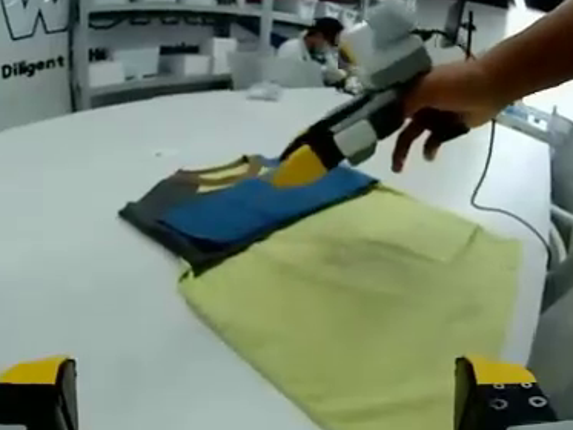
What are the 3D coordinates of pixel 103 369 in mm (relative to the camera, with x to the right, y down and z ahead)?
(-123, 105, 178)

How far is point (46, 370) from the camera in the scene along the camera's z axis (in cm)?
7.8

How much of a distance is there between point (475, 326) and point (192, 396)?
240 mm

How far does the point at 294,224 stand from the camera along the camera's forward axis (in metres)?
0.371

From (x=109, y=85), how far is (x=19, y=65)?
881 mm

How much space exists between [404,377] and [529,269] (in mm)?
262

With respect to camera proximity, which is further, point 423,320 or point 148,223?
point 148,223

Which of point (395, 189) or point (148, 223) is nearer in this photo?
point (148, 223)

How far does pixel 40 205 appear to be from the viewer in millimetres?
352

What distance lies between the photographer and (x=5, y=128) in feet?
5.596

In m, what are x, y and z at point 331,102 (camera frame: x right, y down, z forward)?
(0.180, -0.448, 1.239)

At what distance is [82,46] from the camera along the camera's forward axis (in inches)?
59.89

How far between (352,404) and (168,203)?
299 millimetres

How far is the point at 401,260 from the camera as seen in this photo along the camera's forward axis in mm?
328

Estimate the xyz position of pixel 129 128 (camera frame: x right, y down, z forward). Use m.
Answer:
(-0.369, -0.207, 0.691)

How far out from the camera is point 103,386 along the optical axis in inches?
6.56

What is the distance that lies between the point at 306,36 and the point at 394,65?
1.888 metres

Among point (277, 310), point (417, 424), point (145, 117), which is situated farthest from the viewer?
point (145, 117)

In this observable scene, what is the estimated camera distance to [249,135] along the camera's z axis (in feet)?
2.242

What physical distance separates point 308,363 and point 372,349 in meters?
0.051

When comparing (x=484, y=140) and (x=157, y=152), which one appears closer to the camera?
(x=157, y=152)

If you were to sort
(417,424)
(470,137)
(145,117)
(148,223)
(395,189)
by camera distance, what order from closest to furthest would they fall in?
1. (417,424)
2. (148,223)
3. (395,189)
4. (145,117)
5. (470,137)

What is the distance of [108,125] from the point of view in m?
0.722
